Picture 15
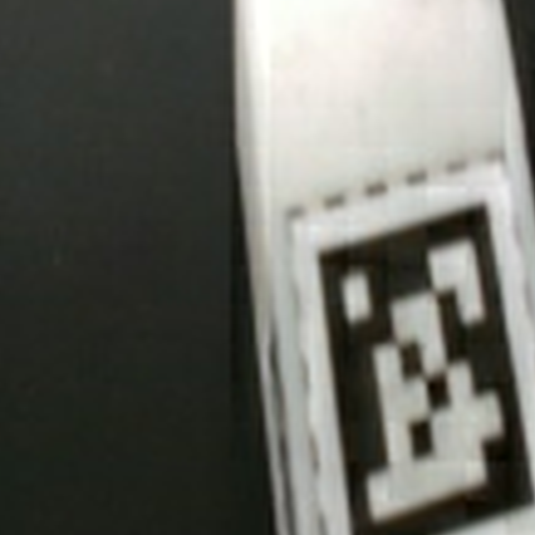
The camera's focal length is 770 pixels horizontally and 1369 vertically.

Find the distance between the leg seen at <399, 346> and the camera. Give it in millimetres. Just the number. 82
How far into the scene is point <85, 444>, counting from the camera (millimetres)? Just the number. 109
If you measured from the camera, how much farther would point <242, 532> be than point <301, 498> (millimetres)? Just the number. 28
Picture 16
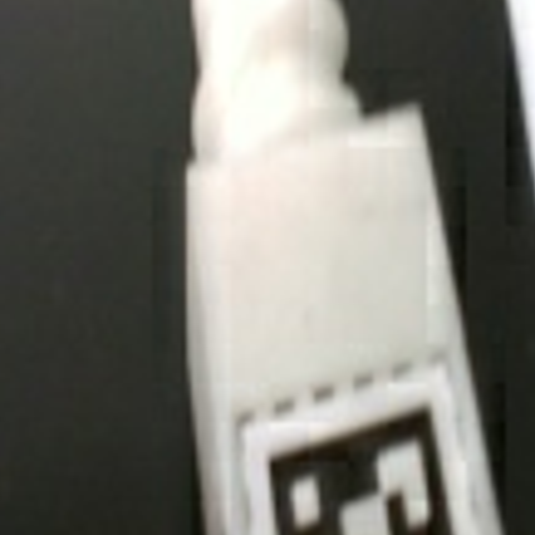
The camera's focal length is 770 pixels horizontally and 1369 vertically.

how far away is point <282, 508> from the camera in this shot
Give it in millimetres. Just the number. 84
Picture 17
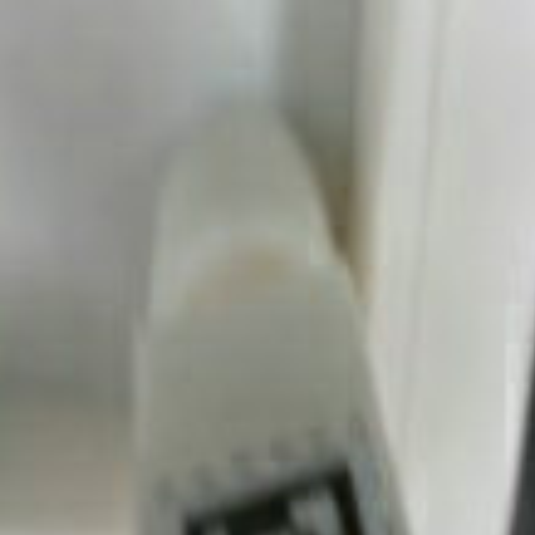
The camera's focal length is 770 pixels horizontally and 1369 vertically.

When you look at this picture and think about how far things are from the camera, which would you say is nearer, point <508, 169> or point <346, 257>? point <508, 169>
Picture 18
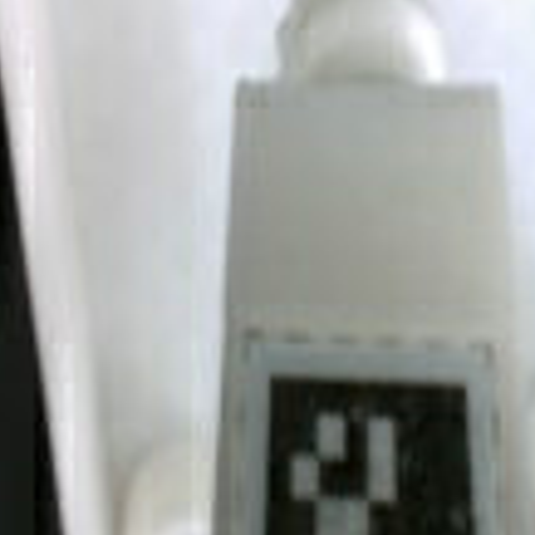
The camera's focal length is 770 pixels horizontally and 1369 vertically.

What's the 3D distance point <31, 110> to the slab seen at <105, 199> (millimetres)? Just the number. 20
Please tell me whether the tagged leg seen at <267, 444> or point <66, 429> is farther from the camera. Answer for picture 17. point <66, 429>
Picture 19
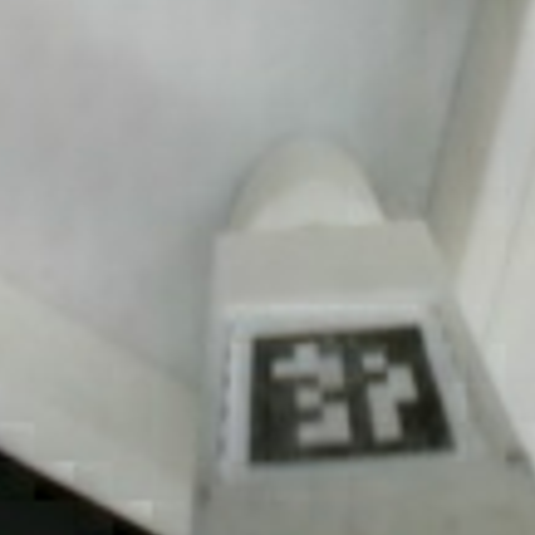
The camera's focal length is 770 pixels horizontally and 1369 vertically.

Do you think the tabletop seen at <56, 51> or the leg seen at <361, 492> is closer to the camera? leg
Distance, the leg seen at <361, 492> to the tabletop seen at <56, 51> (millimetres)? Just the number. 94
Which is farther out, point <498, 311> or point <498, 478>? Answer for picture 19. point <498, 311>
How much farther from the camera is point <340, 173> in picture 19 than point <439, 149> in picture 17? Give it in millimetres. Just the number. 27
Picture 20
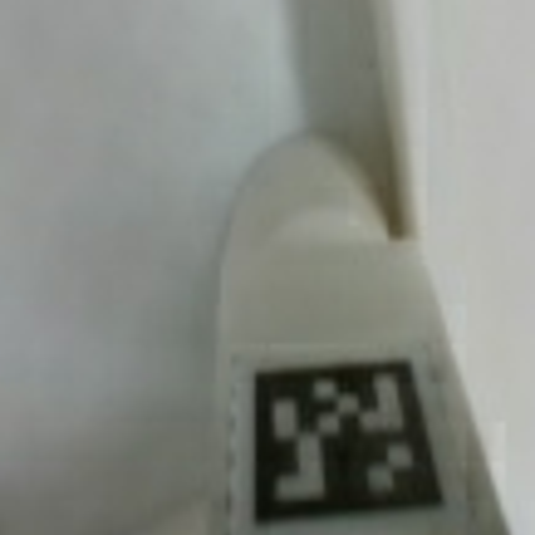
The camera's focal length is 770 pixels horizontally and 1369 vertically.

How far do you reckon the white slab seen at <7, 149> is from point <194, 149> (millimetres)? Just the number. 34
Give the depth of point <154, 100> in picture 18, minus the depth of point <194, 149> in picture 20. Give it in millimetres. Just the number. 41
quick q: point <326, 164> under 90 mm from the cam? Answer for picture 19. Nope.
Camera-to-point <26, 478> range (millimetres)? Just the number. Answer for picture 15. 108
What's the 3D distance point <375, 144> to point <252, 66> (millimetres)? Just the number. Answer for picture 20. 25
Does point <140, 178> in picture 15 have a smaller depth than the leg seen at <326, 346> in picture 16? Nope.
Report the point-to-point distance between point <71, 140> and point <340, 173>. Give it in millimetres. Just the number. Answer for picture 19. 50
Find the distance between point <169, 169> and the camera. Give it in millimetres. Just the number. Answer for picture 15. 117
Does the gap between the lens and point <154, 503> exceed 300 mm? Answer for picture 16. Nope.
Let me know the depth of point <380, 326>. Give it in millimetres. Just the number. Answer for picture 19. 94
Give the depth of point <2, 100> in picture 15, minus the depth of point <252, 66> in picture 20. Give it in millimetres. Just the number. -27
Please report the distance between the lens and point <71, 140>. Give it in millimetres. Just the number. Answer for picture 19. 147
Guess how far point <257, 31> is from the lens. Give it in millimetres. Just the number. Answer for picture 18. 187
